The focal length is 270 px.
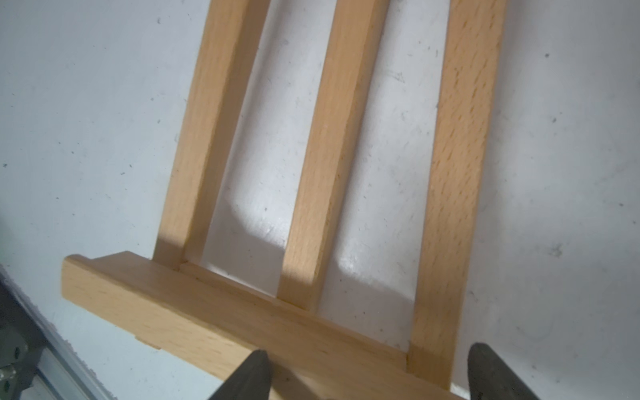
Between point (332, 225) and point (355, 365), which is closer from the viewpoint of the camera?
point (355, 365)

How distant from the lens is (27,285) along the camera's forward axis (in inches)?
8.92

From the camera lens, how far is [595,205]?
0.098 meters

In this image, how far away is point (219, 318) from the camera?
0.110 meters

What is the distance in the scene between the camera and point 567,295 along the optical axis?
3.97 inches

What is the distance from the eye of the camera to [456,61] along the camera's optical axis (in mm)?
101

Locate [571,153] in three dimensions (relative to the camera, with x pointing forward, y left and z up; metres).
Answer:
(0.100, -0.101, 0.017)

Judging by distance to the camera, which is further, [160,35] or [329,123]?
[160,35]

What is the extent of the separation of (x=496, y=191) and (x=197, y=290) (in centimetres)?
13.9

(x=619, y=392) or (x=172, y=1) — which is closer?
(x=619, y=392)

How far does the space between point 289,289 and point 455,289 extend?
0.073 m

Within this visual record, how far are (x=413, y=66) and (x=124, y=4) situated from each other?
0.191 m

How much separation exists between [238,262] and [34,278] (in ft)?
0.618

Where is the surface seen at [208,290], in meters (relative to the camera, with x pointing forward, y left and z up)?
(0.130, 0.052, -0.040)

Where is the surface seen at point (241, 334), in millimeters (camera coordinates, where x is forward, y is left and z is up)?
(102, 29, -47)

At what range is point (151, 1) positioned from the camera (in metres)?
0.177

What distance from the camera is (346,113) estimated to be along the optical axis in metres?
0.117

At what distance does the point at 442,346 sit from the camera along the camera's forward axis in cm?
10.3

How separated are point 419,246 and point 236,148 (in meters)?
0.109

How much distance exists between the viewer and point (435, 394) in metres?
0.093

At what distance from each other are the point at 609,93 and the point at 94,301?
0.224 m
